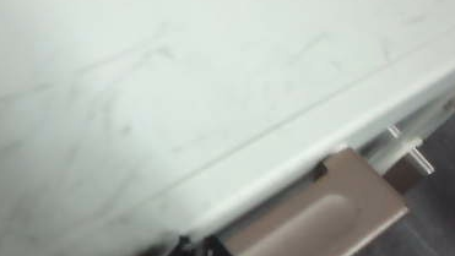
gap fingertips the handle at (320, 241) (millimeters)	39
